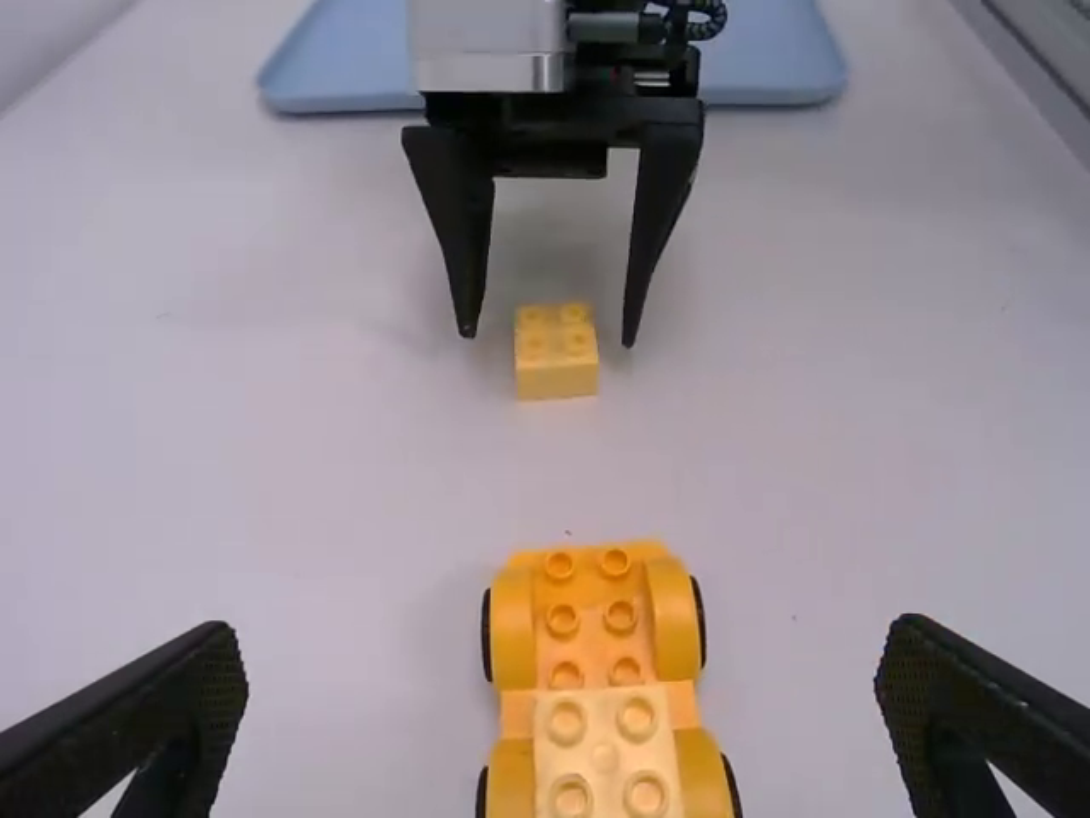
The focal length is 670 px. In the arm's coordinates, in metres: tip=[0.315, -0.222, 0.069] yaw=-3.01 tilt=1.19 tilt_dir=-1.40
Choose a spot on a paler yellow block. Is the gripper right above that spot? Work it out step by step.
Paler yellow block: at (605, 754)
Going straight down, the gripper lands at: (594, 778)
Offset right in the picture: about 0.003 m
Offset up in the picture: about 0.005 m
Picture right, in the arm's axes = (cos(yaw), sin(yaw)) = (cos(-3.01), sin(-3.01)) = (-0.991, -0.131)
Picture up, in the arm's axes = (-sin(yaw), cos(yaw)) = (0.131, -0.991)
Move = offset right * picture right + offset up * picture up = 0.003 * (-0.991, -0.131) + 0.005 * (0.131, -0.991) = (-0.002, -0.005) m
New position = tip + move = (0.315, -0.222) + (-0.002, -0.005) = (0.313, -0.227) m
Distance to move = sqrt((-0.002)^2 + (-0.005)^2) = 0.005 m
Lined up (within 0.02 m)? 0.005 < 0.02, so yes
